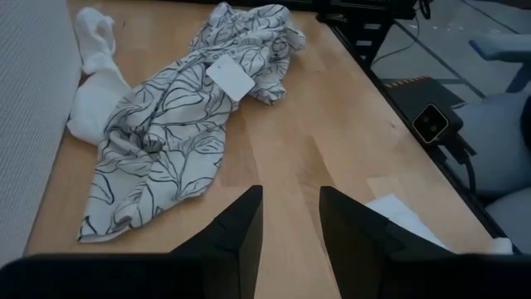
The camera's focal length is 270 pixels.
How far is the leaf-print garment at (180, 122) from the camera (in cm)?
28.7
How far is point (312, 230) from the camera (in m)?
0.270
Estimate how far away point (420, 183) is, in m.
0.338
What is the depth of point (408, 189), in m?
0.328
